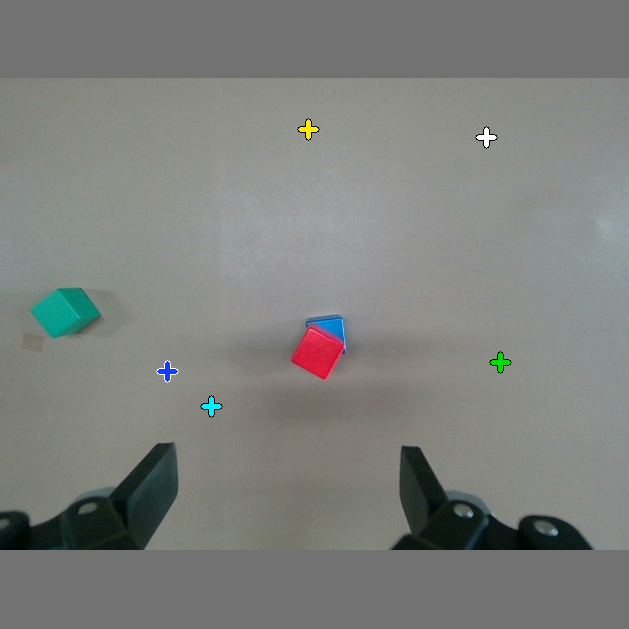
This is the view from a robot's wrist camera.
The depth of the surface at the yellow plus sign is 527 mm.
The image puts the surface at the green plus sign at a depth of 562 mm.
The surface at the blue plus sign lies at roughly 560 mm from the camera.
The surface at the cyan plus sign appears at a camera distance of 566 mm.
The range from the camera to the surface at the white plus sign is 530 mm.
